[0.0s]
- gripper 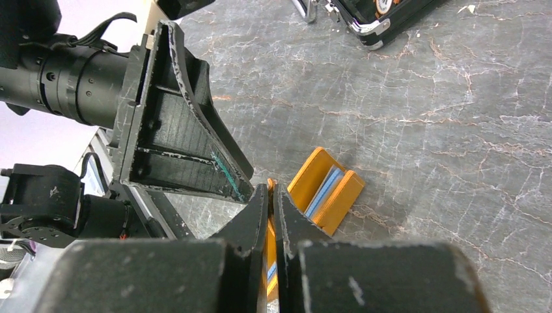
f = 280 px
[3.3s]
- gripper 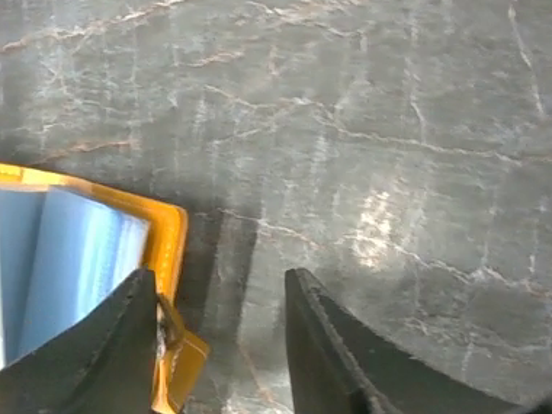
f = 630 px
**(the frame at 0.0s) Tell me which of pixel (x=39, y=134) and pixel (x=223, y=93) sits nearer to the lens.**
pixel (x=223, y=93)

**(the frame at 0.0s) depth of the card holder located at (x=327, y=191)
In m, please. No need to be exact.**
0.22

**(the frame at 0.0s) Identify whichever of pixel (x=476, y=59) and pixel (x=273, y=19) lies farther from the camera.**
pixel (x=273, y=19)

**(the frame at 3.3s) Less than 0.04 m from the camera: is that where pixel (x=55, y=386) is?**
no

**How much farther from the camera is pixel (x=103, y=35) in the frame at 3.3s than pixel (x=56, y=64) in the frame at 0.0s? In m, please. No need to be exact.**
0.05

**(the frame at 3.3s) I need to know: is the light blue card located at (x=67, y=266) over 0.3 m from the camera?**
no

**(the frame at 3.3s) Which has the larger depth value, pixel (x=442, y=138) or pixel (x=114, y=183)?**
pixel (x=114, y=183)

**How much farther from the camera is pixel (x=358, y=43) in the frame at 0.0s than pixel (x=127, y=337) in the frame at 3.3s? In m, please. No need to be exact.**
0.19

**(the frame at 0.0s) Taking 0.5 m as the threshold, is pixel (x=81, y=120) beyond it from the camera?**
no

